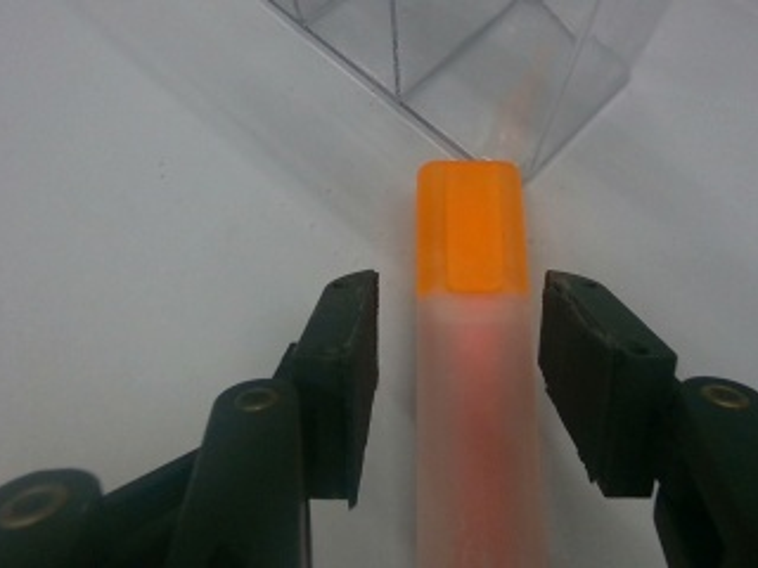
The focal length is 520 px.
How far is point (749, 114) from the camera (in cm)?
14.9
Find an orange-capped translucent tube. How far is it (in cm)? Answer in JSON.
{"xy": [482, 524], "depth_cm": 8.5}
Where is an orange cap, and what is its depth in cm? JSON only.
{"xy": [470, 218], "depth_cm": 12.0}
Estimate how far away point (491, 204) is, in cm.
12.1
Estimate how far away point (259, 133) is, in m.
0.150
